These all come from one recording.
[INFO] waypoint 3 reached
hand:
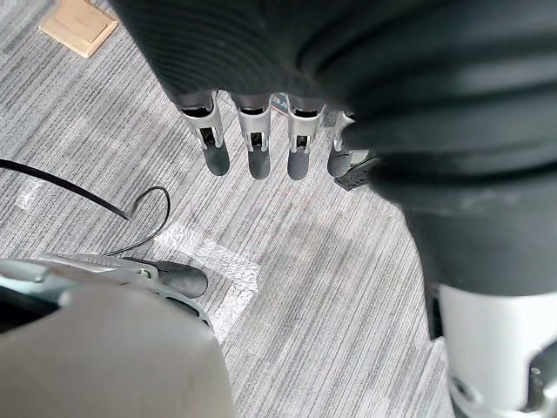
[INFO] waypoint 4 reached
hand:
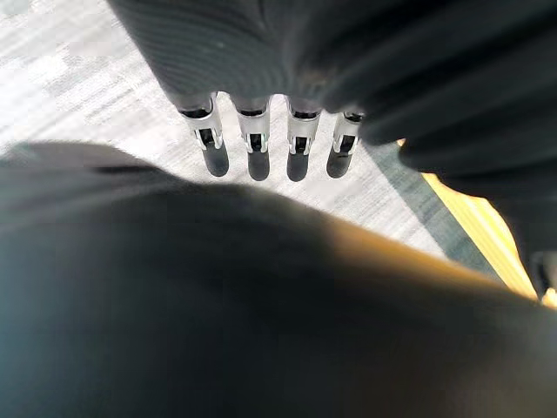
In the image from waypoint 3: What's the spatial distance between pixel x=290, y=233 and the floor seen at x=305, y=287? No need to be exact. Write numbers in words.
One hundred thirty-six millimetres
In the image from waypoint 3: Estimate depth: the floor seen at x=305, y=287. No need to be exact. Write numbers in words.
Six hundred thirty-four millimetres
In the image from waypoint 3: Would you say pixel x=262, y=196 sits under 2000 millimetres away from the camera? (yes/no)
Yes
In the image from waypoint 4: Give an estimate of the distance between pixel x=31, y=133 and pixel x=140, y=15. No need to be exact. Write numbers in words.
Seven hundred forty-seven millimetres
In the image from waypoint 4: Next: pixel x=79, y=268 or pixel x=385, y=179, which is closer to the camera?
Pixel x=79, y=268
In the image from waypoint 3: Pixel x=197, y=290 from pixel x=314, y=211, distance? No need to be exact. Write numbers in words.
Three hundred twenty-six millimetres
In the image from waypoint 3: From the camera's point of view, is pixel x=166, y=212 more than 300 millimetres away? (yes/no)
Yes
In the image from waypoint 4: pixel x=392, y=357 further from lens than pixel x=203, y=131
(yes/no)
No
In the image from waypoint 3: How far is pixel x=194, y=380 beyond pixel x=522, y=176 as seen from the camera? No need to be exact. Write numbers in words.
One hundred ten millimetres
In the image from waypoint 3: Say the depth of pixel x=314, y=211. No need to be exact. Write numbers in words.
Six hundred fifty-four millimetres
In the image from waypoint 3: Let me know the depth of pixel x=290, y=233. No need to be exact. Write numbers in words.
Six hundred thirty-two millimetres
